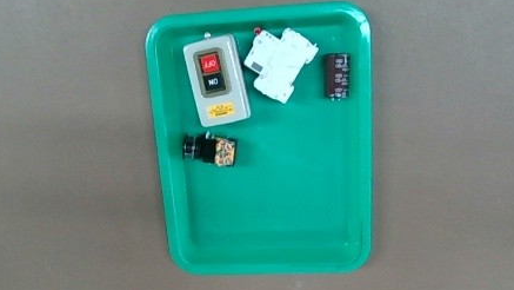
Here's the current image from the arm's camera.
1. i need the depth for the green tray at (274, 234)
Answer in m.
0.618
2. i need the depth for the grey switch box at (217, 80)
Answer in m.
0.521
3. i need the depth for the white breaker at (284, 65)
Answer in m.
0.525
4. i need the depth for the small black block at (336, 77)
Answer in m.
0.528
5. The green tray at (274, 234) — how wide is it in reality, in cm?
26.4
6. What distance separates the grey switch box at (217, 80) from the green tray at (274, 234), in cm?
22.2
